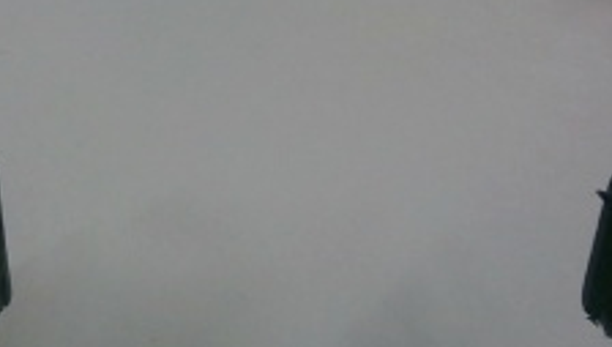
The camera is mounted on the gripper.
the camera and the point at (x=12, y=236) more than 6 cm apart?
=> Yes
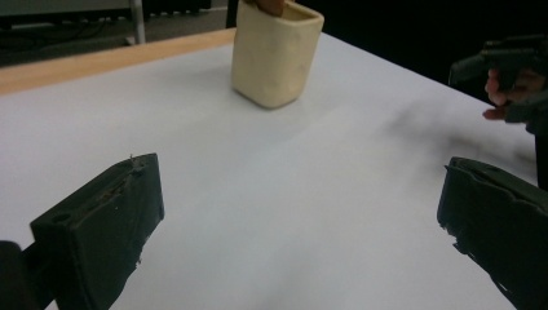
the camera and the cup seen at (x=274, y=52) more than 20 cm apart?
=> Yes
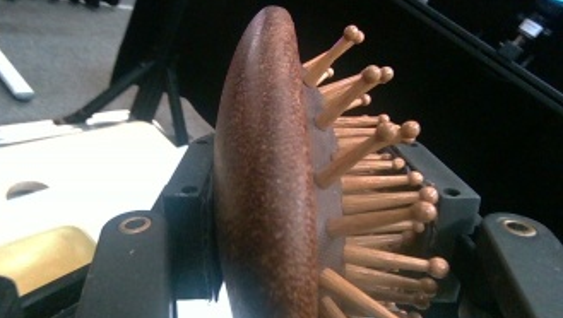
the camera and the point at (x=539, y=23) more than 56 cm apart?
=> Yes
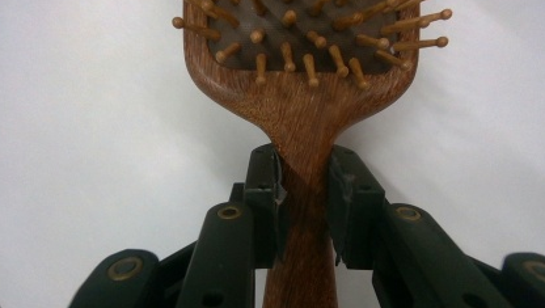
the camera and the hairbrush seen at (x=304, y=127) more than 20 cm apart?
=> No
